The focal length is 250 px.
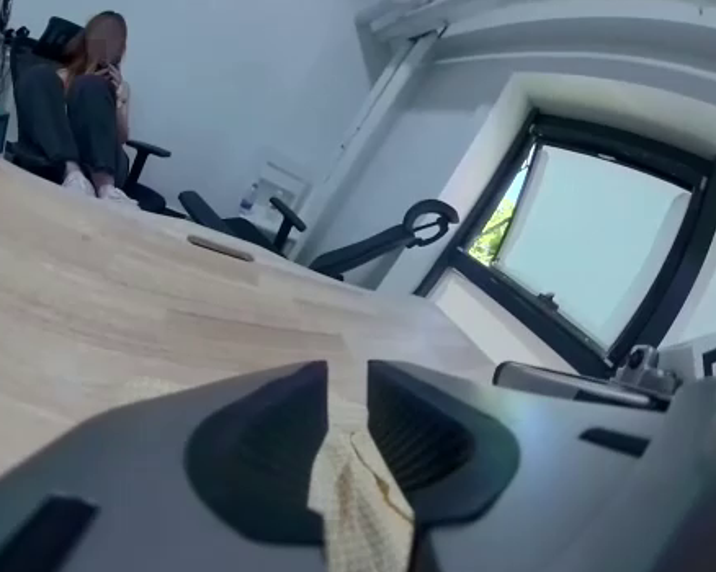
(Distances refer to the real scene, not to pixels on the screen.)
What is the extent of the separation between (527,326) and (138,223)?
1.214m

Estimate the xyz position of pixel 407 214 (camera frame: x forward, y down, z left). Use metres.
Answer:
(0.638, -0.189, -0.136)

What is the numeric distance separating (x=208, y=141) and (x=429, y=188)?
1395 millimetres

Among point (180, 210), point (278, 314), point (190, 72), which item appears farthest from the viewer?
point (180, 210)

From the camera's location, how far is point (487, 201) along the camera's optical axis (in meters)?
1.108

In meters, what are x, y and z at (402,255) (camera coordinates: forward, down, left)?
(1.121, -0.137, -0.208)

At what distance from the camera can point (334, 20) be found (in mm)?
1080

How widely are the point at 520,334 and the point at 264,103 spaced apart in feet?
6.278

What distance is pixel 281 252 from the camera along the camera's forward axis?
122.2 centimetres

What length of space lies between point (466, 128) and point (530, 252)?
2.401ft

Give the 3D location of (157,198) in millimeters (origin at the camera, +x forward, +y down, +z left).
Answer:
(829, -349, 868)

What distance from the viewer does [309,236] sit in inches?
62.60

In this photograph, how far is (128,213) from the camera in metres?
0.281

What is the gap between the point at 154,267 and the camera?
0.814 ft

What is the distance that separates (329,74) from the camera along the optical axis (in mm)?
1307

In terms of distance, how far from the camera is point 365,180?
150.5 cm

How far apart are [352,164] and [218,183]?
3.057ft

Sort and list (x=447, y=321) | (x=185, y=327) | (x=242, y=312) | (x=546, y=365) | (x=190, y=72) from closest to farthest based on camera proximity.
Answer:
(x=185, y=327) < (x=242, y=312) < (x=447, y=321) < (x=546, y=365) < (x=190, y=72)

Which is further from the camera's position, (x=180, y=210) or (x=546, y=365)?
(x=180, y=210)

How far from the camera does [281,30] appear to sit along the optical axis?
1006 mm

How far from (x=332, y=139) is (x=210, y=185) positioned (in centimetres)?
94.5

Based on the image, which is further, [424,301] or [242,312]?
[424,301]

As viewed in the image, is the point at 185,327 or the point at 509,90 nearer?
the point at 185,327
